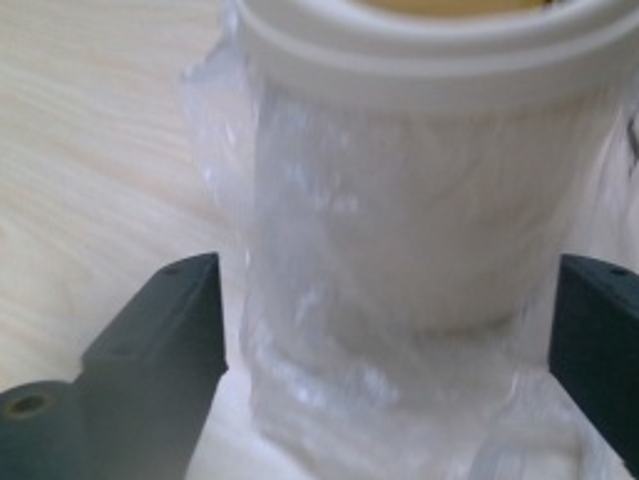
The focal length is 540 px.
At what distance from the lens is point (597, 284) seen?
3.34 inches

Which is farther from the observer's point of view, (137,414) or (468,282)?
(468,282)

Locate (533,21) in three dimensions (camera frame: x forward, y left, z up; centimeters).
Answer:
(13.0, -5.2, 5.3)

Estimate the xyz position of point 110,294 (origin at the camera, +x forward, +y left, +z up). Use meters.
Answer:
(0.280, 0.107, -0.028)

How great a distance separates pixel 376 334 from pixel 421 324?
1.9cm

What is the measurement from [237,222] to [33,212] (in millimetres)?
129

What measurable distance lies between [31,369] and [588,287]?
254 millimetres

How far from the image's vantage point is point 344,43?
0.454 feet

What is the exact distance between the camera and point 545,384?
0.21m

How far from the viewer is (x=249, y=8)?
16.2 centimetres

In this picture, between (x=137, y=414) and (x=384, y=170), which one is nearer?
(x=137, y=414)

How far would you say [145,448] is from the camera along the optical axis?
2.76 inches

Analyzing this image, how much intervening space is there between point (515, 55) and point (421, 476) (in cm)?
14.9

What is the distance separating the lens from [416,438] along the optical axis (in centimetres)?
20.5

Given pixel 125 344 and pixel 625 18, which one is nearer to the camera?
pixel 125 344

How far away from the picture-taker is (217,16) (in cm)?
45.8

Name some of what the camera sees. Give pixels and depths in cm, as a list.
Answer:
- crumpled bag (409, 456): 20.2 cm
- bin (448, 170): 15.5 cm

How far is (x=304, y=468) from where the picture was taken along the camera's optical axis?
0.21 metres
